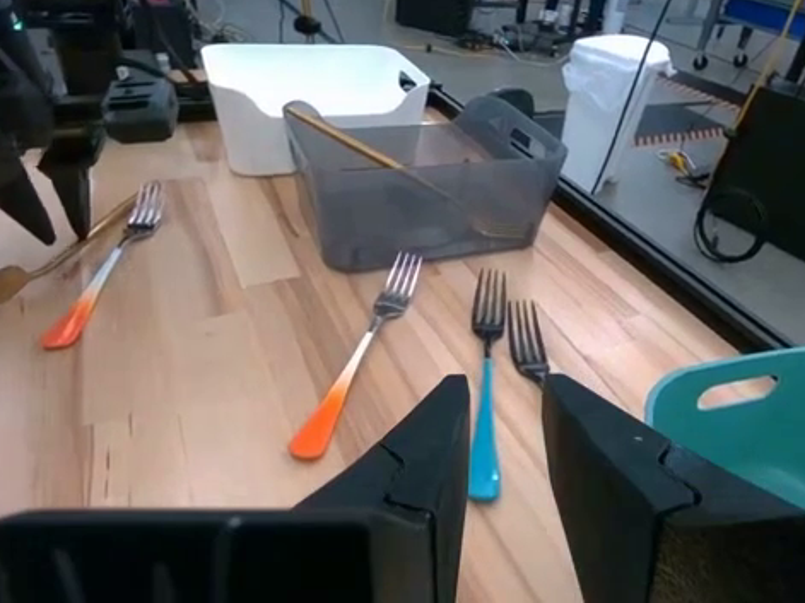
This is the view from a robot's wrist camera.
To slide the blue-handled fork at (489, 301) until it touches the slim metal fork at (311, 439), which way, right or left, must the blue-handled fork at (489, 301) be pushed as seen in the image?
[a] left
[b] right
a
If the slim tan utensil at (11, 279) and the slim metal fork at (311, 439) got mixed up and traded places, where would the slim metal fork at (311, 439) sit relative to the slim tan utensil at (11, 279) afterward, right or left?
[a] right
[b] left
b
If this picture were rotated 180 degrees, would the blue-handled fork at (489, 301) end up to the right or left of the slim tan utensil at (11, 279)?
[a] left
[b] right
a
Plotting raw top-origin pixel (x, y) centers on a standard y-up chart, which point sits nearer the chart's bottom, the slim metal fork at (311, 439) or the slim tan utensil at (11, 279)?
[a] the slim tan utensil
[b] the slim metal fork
a
